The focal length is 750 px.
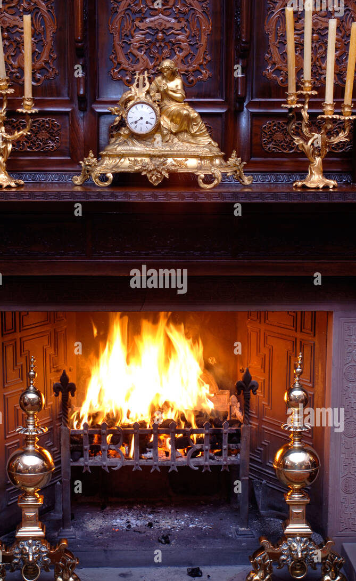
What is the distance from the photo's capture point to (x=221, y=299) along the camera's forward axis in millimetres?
3033

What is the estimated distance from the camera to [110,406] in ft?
11.6

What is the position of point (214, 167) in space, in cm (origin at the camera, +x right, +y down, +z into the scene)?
(14, -47, 286)

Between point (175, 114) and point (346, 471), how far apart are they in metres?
1.62

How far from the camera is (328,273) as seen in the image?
2.94m

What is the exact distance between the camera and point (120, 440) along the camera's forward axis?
3247 mm

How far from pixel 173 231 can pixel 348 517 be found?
1421 mm

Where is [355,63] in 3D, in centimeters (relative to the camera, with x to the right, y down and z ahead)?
(71, -91, 305)

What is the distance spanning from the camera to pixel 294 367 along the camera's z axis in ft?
11.2

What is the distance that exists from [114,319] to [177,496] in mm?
920

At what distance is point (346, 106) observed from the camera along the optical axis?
112 inches

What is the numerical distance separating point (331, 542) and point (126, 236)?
143cm

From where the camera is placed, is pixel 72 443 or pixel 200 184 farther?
pixel 72 443

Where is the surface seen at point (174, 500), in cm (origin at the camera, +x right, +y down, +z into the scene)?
(-2, 102, 363)

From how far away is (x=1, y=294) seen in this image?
9.82 feet

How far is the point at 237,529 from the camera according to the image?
336 cm

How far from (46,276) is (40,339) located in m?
0.63

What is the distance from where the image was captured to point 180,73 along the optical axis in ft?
10.2

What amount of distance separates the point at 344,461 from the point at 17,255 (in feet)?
5.20
